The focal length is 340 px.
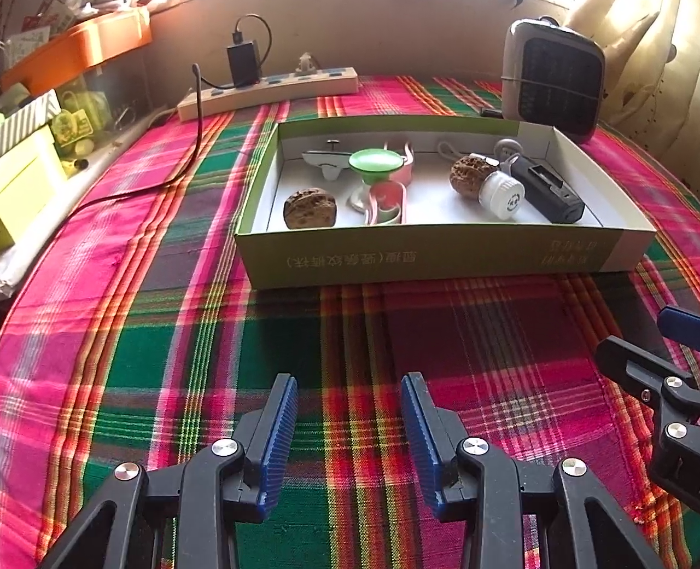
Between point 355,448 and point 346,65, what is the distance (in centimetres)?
59.6

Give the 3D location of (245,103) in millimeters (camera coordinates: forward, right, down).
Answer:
(394, -141, -246)

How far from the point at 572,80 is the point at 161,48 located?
646 millimetres

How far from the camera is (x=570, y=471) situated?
60 millimetres

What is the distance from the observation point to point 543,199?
7.67 inches

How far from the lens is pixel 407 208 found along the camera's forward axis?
207 millimetres

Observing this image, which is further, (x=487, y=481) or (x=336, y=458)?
(x=336, y=458)

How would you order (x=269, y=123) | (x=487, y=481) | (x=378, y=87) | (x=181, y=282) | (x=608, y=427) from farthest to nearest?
(x=378, y=87) → (x=269, y=123) → (x=181, y=282) → (x=608, y=427) → (x=487, y=481)

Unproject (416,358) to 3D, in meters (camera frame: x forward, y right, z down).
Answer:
(0.138, 0.028, 0.031)

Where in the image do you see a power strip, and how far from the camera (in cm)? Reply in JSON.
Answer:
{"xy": [269, 92], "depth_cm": 38.9}

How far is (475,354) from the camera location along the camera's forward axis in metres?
0.14

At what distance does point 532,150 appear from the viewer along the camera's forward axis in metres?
0.26

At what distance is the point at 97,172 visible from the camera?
13.54 inches

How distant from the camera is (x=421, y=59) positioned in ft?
1.63

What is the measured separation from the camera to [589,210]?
0.21 meters

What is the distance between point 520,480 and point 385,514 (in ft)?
0.17

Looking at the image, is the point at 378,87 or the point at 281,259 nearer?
the point at 281,259

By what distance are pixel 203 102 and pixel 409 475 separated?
0.48 m
